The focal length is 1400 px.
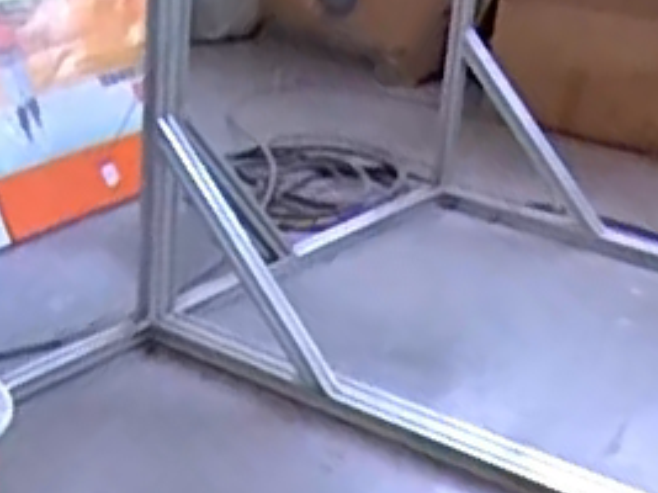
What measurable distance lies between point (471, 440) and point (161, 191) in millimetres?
546

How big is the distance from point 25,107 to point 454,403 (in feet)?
2.984

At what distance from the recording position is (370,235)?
7.811 feet

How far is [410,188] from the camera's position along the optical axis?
8.333ft

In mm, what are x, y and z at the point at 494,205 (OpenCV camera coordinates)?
(291, -71, 2512)

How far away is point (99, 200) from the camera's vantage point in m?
2.297

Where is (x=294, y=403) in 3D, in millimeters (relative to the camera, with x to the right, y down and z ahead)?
(-45, 201, 1798)

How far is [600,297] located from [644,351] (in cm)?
20.7

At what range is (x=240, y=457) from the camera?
1704 millimetres

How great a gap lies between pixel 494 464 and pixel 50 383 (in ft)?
1.900

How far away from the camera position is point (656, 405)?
76.65 inches

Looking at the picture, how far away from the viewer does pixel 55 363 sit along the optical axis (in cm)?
185.3

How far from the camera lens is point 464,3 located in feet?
8.159

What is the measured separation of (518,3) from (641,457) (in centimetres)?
134.5

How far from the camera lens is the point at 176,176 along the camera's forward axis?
6.371ft

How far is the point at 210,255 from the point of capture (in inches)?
81.04

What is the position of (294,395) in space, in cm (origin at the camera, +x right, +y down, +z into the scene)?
(-4.5, 19.1, 179.4)

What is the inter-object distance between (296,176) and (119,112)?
0.349m
